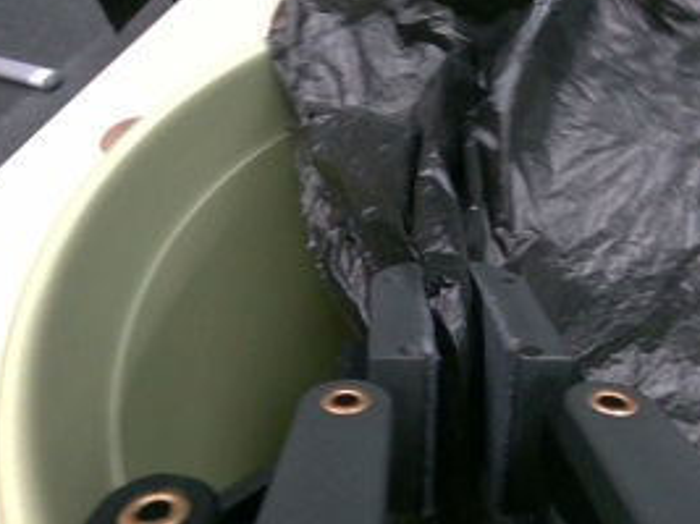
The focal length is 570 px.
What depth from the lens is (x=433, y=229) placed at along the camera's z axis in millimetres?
110

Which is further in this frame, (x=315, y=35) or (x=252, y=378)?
(x=252, y=378)

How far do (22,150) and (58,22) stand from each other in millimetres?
1806

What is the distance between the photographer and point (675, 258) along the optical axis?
12.1 cm

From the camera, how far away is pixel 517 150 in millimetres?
144

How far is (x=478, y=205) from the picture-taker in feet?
0.433

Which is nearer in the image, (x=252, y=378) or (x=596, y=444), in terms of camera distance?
(x=596, y=444)

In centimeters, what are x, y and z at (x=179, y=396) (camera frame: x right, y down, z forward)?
(-5.2, 4.2, 17.9)

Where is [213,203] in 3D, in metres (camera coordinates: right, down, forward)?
(-0.044, -0.019, 0.192)

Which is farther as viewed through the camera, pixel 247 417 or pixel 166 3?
pixel 166 3

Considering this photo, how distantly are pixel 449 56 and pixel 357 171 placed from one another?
0.160 ft

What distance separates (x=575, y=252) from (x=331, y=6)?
104 mm

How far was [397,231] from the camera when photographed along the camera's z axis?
117 mm

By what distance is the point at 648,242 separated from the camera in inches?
4.98

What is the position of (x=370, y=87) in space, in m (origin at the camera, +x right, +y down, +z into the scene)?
(0.006, -0.048, 0.157)

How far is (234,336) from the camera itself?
0.206 metres

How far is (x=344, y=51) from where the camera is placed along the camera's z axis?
0.169 meters

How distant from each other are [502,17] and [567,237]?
77mm

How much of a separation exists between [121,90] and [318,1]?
41.1 cm

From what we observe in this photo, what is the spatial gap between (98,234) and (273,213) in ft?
0.222

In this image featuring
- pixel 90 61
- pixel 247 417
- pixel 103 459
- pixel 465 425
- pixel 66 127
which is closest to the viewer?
pixel 465 425

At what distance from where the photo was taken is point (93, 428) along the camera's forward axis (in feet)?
0.454

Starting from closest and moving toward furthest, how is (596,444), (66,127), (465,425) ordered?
(596,444) → (465,425) → (66,127)
